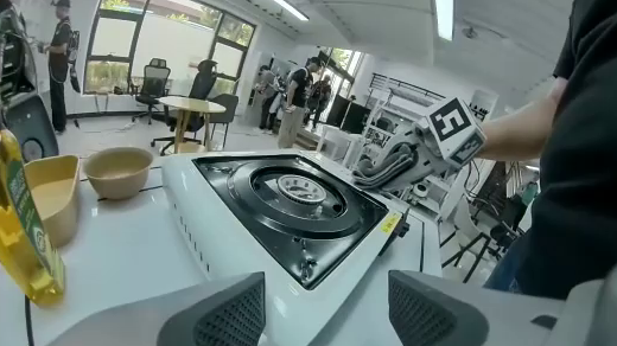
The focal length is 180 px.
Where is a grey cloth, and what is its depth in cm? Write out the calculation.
Pixel: (369, 175)
Edge pixels: (355, 180), (415, 154)
Apparent size = sqrt((415 - 355)^2 + (180 - 154)^2) = 65 px
Real size ≈ 11.5 cm
Distance from the camera = focal length * real size / apparent size = 180 * 11.5 / 65 = 31.8 cm
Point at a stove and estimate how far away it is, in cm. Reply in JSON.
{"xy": [235, 222], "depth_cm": 15.8}
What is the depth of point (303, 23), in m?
3.60
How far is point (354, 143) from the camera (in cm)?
281.2
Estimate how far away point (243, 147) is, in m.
2.95
